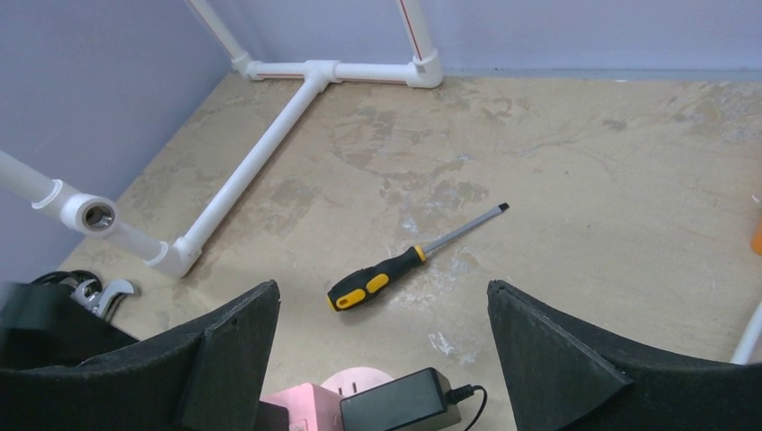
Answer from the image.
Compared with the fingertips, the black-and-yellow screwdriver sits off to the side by 2 centimetres left.
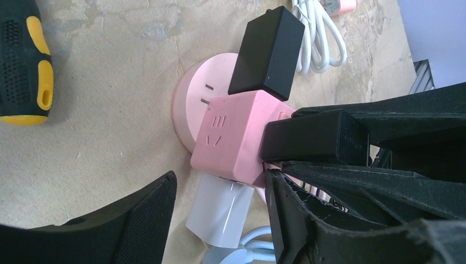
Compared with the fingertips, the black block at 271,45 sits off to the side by 3 centimetres right.
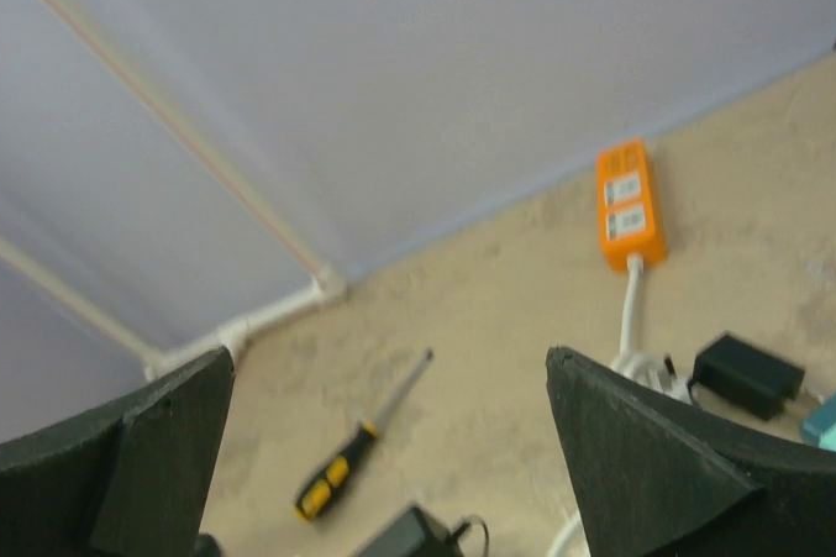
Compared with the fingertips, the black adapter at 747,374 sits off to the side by 21 centimetres right.
